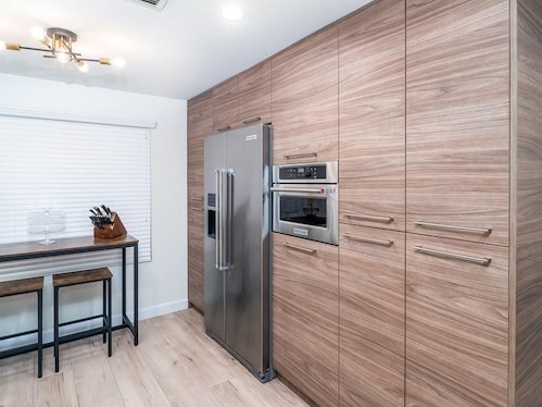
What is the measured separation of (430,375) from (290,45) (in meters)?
2.09

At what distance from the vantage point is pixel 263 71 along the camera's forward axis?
2.48 meters

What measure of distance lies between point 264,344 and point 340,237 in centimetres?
110

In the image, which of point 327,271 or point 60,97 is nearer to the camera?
point 327,271

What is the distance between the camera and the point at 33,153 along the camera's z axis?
2.90 m

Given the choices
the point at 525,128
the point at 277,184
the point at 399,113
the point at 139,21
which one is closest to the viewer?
the point at 525,128

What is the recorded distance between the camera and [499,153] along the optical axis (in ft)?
4.06

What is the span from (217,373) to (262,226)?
1219mm

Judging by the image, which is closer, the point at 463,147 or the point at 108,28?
the point at 463,147

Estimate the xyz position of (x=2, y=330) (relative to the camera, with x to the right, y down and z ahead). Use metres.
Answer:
(-2.35, 1.11, 2.77)

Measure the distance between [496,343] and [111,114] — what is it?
3.54 meters

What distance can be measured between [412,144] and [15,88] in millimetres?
3262

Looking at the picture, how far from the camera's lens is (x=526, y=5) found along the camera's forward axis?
1269mm

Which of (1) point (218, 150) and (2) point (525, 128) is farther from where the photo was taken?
(1) point (218, 150)

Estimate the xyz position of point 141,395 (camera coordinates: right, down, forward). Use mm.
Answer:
(-911, 1351, 2226)

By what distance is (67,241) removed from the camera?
2.89 meters

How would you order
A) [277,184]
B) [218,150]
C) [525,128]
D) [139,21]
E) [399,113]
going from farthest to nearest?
1. [218,150]
2. [277,184]
3. [139,21]
4. [399,113]
5. [525,128]

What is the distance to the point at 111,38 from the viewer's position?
83.8 inches

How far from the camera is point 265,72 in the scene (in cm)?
246

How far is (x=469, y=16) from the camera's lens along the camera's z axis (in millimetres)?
1322

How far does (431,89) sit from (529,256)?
0.79m

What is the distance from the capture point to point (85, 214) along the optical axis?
10.4 feet

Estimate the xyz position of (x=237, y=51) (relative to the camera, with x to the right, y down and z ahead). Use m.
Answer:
(-0.24, -1.09, 2.34)
